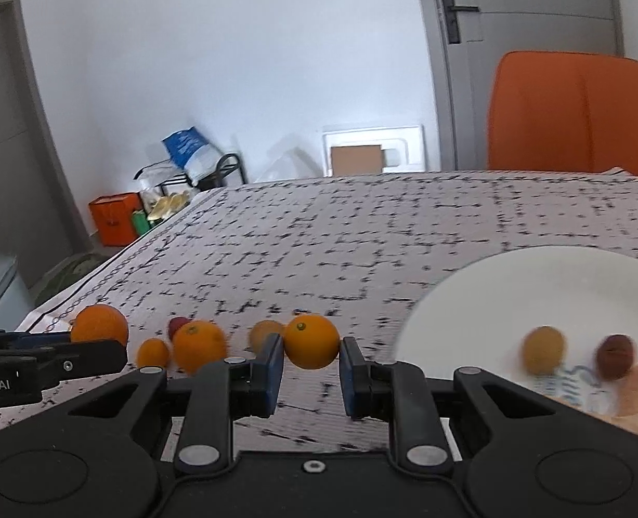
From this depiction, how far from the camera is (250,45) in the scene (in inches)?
63.99

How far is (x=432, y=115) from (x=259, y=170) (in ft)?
3.034

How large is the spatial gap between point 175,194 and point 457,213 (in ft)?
6.277

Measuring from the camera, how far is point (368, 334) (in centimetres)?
25.2

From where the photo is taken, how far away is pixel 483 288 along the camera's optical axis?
0.225 m

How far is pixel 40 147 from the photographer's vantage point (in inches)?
81.11

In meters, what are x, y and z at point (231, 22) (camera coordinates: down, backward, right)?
(-1.135, -1.579, -0.417)

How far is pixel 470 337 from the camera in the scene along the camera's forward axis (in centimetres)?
20.9

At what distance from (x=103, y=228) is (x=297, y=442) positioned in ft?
8.731

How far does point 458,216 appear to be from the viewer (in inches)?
14.58

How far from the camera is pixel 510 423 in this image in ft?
0.207

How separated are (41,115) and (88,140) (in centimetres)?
42.0

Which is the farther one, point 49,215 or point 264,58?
point 49,215

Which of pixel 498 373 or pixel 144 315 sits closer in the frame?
pixel 498 373

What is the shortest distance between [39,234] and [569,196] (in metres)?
2.846

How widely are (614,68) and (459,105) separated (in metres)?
0.974

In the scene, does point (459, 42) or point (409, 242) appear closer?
point (409, 242)

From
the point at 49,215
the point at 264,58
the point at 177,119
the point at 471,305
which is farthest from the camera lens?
the point at 49,215

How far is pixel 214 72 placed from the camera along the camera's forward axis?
175.0cm

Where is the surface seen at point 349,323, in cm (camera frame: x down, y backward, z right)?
(4.4, -26.4, 2.1)

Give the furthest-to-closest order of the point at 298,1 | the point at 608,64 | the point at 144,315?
1. the point at 298,1
2. the point at 608,64
3. the point at 144,315

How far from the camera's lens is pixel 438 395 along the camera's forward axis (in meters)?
0.087

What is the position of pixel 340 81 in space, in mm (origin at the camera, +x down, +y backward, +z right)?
(-789, -1599, 99)
